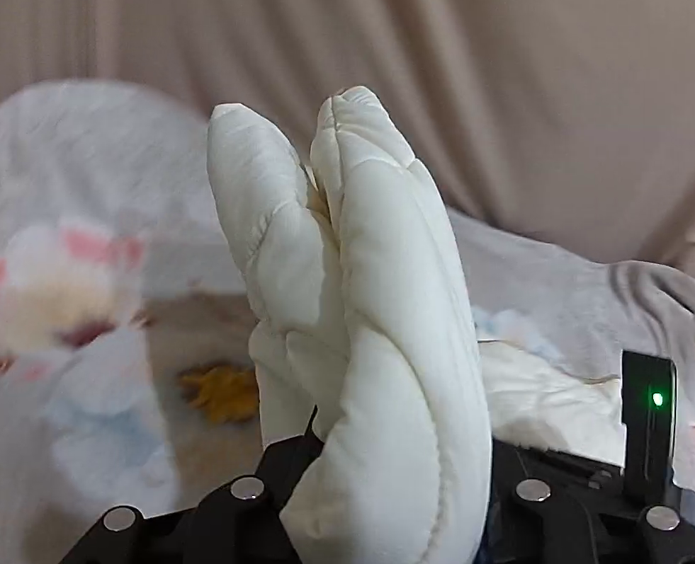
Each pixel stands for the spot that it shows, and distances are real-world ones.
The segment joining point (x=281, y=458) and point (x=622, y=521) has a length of seven centimetres.
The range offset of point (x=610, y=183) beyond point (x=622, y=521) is fifty-one centimetres.
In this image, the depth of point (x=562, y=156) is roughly fifty-four centimetres.
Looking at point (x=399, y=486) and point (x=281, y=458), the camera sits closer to point (x=399, y=486).
